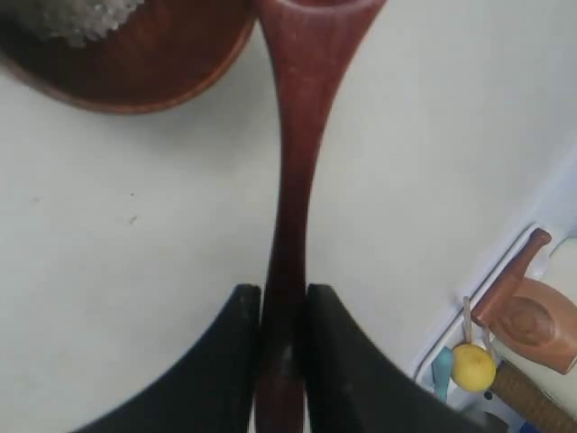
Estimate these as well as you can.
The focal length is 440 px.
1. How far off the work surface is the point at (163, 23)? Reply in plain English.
It's 4.0 cm up.
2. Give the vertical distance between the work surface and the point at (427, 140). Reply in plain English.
Its height is 0.0 cm.
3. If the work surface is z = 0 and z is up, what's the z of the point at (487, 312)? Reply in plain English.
It's 1.9 cm up.
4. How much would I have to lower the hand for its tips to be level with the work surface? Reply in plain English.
I'd estimate 11.2 cm.
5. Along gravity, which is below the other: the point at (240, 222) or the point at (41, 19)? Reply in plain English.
The point at (240, 222) is lower.
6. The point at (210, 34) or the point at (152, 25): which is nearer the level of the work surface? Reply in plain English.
It's the point at (152, 25).
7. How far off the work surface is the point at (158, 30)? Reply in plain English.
Its height is 4.1 cm.
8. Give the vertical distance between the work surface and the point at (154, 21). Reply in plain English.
Its height is 3.6 cm.
